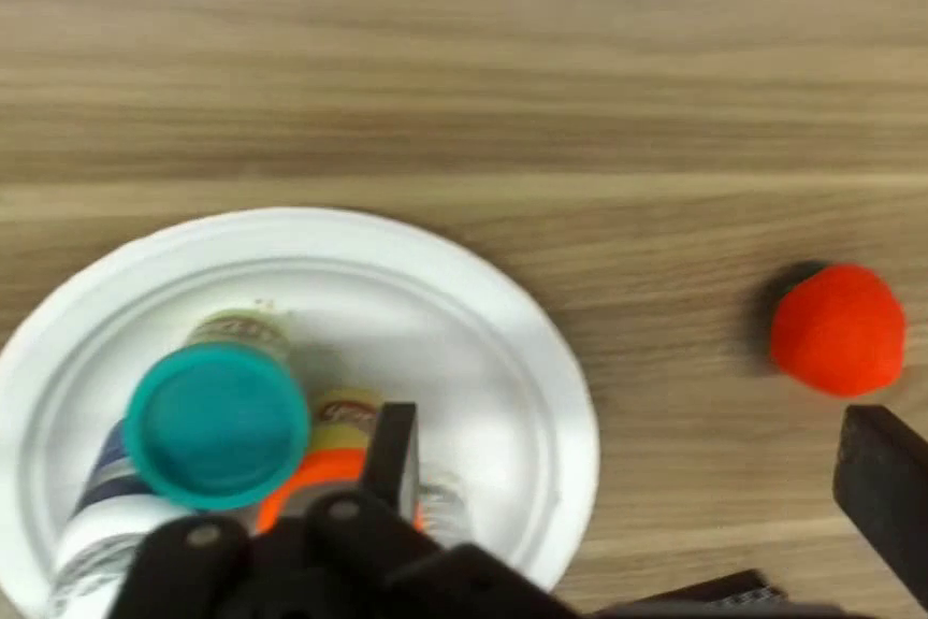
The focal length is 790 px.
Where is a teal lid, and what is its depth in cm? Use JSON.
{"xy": [218, 418], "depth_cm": 22.5}
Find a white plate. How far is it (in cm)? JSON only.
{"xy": [415, 321], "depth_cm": 27.8}
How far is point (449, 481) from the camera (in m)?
0.300
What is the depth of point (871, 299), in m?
0.267
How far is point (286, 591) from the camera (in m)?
0.111
